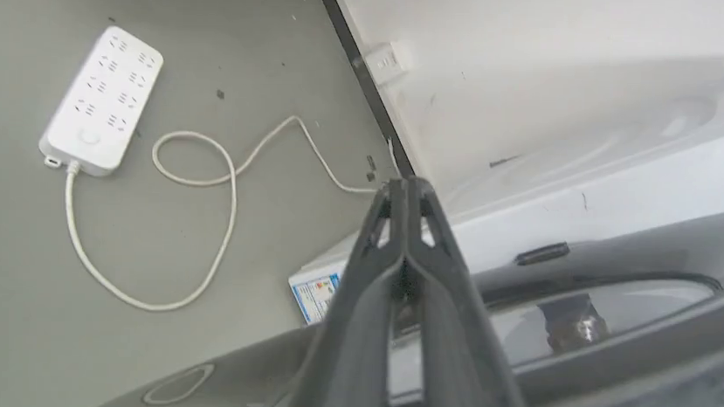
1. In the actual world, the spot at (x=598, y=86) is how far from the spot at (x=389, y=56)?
55.5 centimetres
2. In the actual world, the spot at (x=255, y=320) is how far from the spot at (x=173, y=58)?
49.3 centimetres
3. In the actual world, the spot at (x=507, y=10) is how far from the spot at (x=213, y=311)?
89.6 centimetres
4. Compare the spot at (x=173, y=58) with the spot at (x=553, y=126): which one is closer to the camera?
The spot at (x=173, y=58)
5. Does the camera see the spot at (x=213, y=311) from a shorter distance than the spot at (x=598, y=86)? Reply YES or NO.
YES
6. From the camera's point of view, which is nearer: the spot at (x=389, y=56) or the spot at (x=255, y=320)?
The spot at (x=255, y=320)
